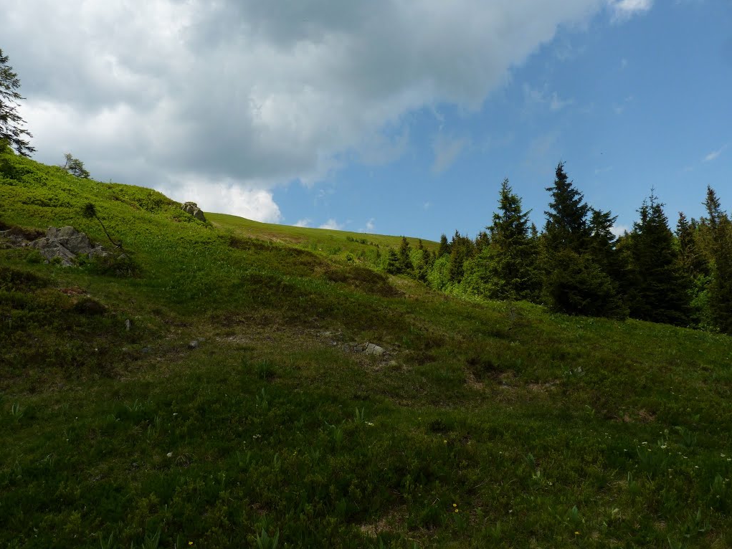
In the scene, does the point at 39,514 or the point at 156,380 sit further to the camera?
the point at 156,380

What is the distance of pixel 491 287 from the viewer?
4308 cm

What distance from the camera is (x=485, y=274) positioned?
1767 inches

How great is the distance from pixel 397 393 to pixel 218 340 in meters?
8.84

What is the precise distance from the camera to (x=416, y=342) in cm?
1813

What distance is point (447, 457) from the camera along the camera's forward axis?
7874mm

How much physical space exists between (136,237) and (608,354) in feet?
125

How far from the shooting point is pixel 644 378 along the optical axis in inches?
528

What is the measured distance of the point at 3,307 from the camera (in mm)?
13357

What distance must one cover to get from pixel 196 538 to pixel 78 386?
804 cm

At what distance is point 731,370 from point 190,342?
23.9 m

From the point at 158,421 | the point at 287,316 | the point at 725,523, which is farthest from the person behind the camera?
the point at 287,316

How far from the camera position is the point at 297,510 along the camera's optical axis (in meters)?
6.25

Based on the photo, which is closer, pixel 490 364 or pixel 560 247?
pixel 490 364

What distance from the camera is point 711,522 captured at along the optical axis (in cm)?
574

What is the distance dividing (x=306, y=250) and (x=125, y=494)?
124ft

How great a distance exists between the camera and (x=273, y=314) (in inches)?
820

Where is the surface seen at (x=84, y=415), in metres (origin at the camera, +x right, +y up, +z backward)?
(-7.19, -3.61, -9.15)

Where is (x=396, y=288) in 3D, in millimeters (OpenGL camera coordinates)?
(2739, -1304, -32690)

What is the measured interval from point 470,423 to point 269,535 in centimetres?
578

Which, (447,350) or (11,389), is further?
(447,350)

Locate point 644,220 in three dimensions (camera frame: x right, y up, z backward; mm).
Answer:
(35589, 6886, -45924)

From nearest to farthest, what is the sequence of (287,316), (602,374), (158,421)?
(158,421) → (602,374) → (287,316)
